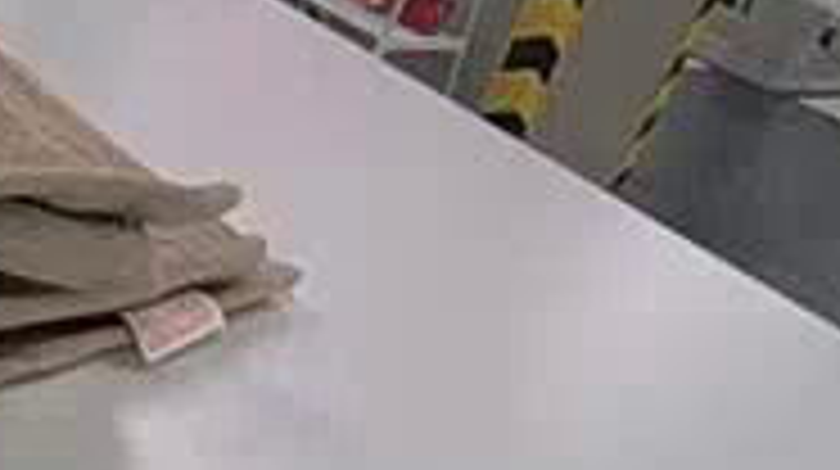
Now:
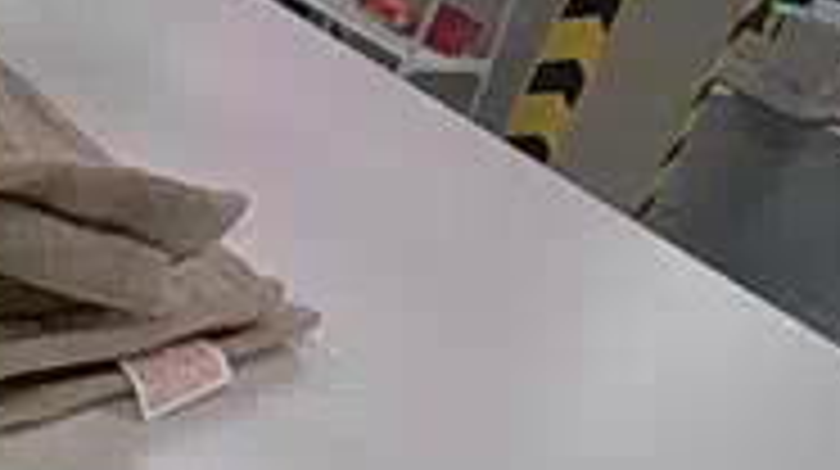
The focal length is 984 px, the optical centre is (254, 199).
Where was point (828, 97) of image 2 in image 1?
[800, 68]
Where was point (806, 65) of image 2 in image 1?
[777, 38]
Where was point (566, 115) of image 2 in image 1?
[541, 91]
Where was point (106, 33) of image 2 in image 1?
[84, 15]
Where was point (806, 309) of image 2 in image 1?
[778, 278]
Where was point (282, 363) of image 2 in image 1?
[270, 316]
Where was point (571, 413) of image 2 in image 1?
[533, 363]
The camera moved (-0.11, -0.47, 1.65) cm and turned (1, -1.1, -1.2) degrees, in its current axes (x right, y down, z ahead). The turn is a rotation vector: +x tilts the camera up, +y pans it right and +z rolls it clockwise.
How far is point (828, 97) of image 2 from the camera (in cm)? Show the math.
Match in image 1: (800, 68)
Lens distortion: small
Corrected for the turn = (800, 68) rotated by (-1, 1.1, 1.2) degrees = (826, 96)
Parallax in x = 826 - 828 = -2 px, too small to triangulate
Depth ~ 649.5 cm
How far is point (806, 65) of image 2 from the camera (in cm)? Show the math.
Match in image 1: (777, 38)
Lens distortion: small
Corrected for the turn = (777, 38) rotated by (-1, 1.1, 1.2) degrees = (803, 65)
Parallax in x = 803 - 806 = -3 px, too small to triangulate
Depth ~ 636.5 cm
